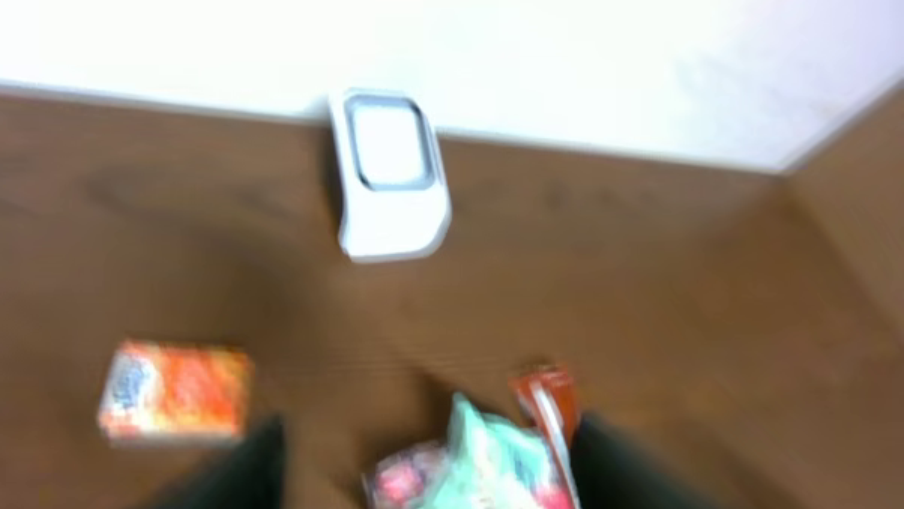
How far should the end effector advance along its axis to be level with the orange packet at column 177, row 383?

~15 centimeters.

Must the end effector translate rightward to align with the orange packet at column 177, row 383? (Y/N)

N.

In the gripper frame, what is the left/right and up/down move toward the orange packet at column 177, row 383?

15 centimeters to the left, 12 centimeters down.

